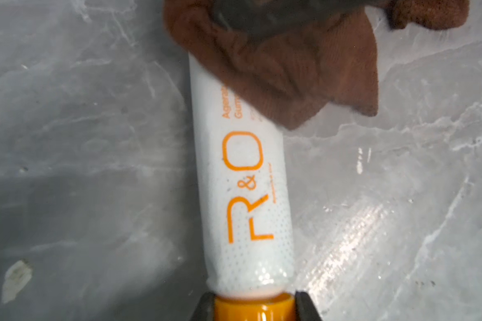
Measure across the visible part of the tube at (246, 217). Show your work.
Actual size ≈ 3.1 cm
Edge pixels: (202, 221), (289, 214)
Size in the image = √((289 − 202)² + (221 − 214)²) = 87 px
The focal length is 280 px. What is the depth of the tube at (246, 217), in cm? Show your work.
Depth = focal length × actual size / size in the image = 280 × 3.1 / 87 = 10.0 cm
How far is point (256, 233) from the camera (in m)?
0.09
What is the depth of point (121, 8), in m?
0.13
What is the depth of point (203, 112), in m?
0.10
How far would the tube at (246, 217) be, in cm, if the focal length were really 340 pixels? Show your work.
Depth = focal length × actual size / size in the image = 340 × 3.1 / 87 = 12.1 cm
